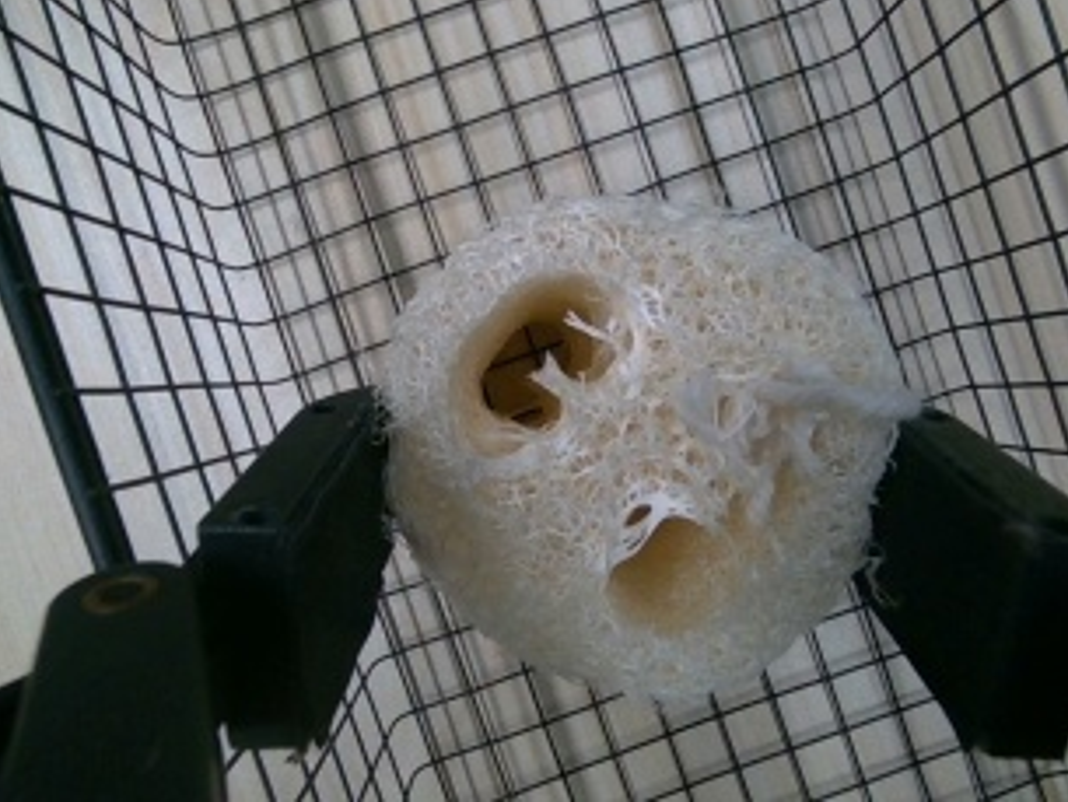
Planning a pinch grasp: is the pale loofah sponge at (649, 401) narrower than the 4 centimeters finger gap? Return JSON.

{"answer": false}

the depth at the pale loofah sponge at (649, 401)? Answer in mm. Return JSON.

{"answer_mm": 76}

